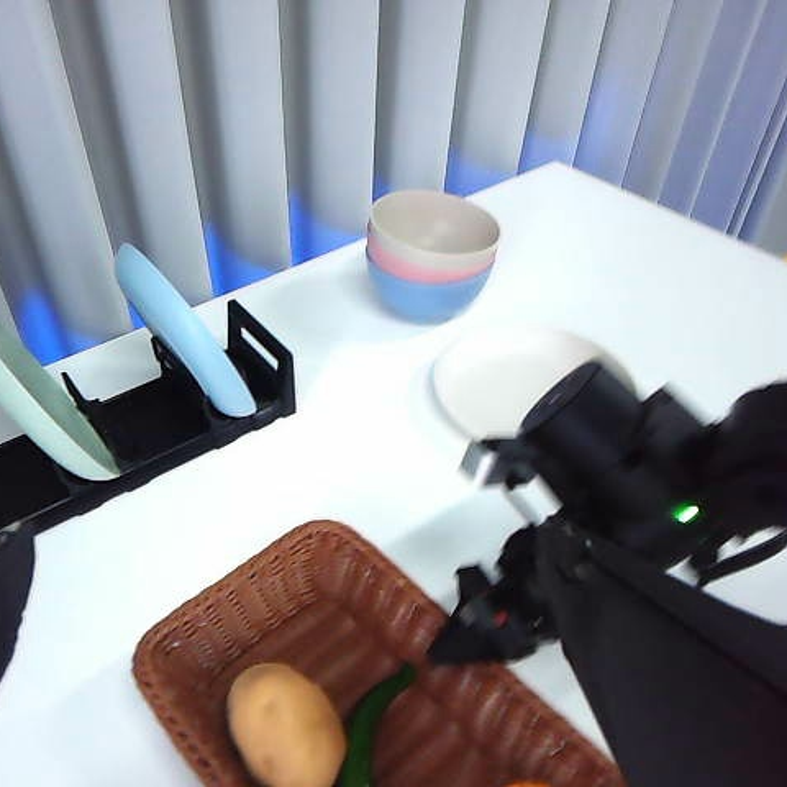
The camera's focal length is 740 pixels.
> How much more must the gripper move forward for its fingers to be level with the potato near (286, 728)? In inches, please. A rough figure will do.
10
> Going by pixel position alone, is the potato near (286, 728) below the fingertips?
yes
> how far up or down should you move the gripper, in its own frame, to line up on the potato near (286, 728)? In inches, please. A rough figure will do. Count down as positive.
11
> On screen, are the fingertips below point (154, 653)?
no
